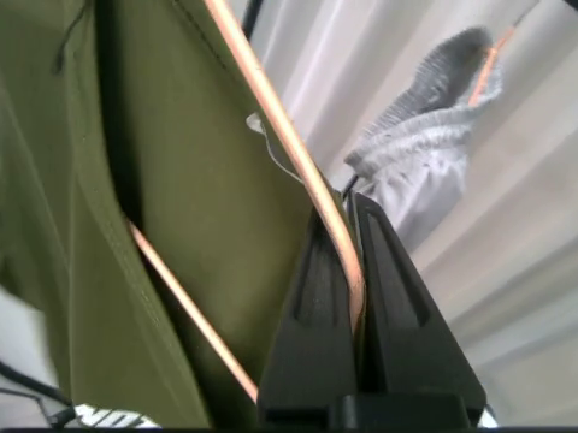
Query: Find the distance between the point at (488, 355) and the camera. (Unit: cm) Format: JSON
Result: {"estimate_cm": 117.5}
Query: What's the camera's distance to the point at (347, 67) in cm? Format: JSON
Result: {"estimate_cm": 129.0}
Query: Check which of the point at (383, 93) and the point at (502, 260) is farther from the camera. Format: JSON
Result: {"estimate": "point at (383, 93)"}
Query: How far from the camera would you say the point at (13, 315) is in cm? Format: JSON
Result: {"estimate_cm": 101.4}
